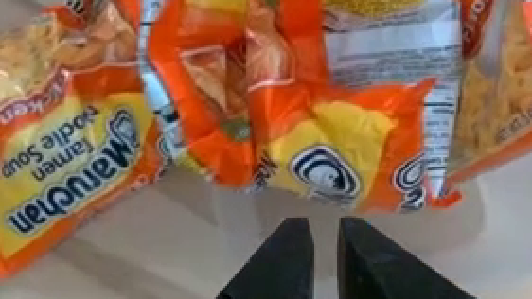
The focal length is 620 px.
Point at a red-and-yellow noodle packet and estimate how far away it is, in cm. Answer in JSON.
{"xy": [35, 91], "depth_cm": 28.2}
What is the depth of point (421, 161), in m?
0.19
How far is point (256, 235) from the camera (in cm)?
30.7
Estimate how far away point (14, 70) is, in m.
0.29
